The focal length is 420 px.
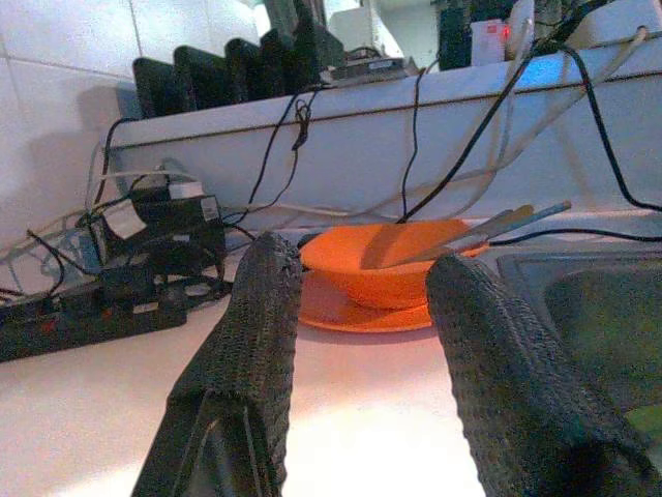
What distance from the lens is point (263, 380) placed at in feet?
0.206

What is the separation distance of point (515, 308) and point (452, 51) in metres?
0.606

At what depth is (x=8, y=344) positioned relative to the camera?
0.415 m

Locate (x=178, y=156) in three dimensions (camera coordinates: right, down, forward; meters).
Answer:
(-0.266, -0.161, 0.710)

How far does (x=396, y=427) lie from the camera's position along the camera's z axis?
0.841 feet

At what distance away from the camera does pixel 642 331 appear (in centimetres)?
46.4

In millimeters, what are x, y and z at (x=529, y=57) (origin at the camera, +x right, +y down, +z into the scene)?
(232, -232, 495)

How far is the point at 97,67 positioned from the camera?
2.383ft

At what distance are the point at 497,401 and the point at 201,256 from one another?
1.931 ft

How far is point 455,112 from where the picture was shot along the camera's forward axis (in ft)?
1.784

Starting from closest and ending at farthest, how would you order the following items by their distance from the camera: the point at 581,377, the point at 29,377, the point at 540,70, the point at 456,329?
1. the point at 581,377
2. the point at 456,329
3. the point at 29,377
4. the point at 540,70

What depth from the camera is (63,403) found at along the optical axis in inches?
13.03

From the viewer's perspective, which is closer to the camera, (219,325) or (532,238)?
(219,325)

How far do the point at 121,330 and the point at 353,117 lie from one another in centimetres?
40.1

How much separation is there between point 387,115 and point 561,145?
0.738 ft

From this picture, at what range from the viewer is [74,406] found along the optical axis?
0.326 meters

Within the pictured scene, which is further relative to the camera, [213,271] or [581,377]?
[213,271]
